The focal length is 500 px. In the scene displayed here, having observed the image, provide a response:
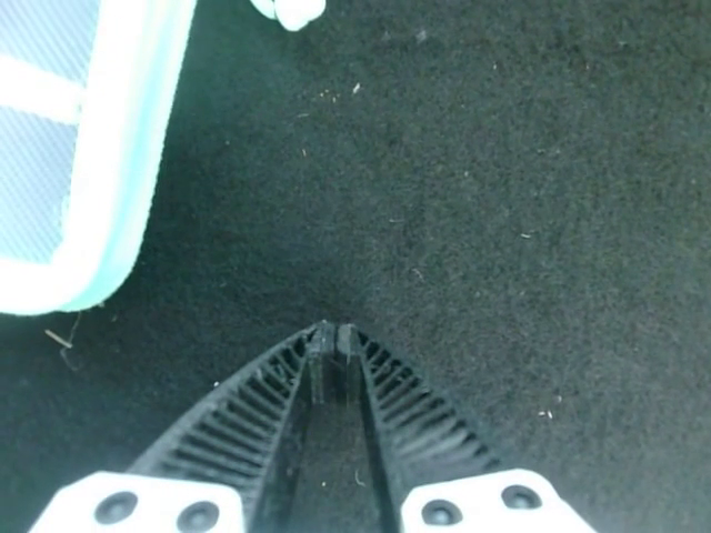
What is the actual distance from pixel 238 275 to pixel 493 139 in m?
0.096

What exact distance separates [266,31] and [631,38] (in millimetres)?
122

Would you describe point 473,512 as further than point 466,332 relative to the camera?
No

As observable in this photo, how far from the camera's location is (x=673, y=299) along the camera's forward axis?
171 mm

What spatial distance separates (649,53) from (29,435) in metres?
0.239

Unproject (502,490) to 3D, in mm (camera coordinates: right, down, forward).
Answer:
(21, 35, 78)

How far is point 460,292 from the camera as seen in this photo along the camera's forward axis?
0.551 ft

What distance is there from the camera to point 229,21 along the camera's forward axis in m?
0.166

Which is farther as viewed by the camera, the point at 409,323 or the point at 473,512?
the point at 409,323

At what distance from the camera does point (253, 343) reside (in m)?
0.164

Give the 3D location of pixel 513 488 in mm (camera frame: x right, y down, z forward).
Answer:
(23, 35, 79)

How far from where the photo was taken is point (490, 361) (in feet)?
0.550

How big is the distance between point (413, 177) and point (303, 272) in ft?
0.160

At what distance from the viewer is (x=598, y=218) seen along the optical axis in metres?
0.170

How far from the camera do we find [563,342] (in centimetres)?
16.9

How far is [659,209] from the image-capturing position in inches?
6.69

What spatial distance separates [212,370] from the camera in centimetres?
16.3

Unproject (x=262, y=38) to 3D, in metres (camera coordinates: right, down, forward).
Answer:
(-0.035, -0.076, 0.166)

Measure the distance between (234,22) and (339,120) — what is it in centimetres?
4.7

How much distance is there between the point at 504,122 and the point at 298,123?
6.9 centimetres
